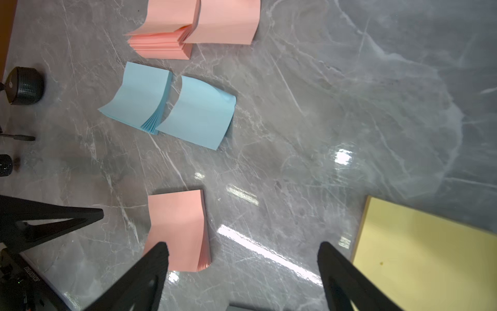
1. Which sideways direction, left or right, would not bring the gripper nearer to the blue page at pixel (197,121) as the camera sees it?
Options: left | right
right
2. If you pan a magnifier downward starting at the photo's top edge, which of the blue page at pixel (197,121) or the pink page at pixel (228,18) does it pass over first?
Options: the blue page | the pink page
the pink page
